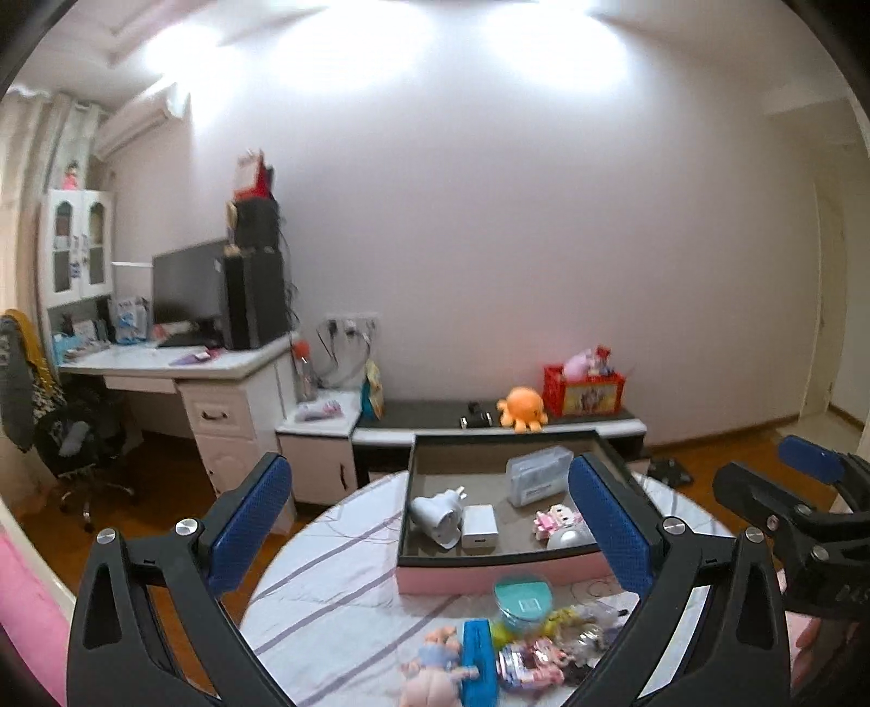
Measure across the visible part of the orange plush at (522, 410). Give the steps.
Actual size ≈ 16.3 cm
Edge pixels: (501, 415), (543, 406)
Apparent size = √((543 - 501)² + (415 - 406)²) = 43 px
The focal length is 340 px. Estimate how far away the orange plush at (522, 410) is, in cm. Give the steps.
Depth = focal length × actual size / apparent size = 340 × 16.3 / 43 = 128.9 cm
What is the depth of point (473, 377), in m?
1.49
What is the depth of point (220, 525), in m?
0.07
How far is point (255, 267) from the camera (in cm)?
108.8
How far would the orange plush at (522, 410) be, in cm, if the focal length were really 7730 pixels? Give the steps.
Depth = focal length × actual size / apparent size = 7730 × 16.3 / 43 = 2930.2 cm
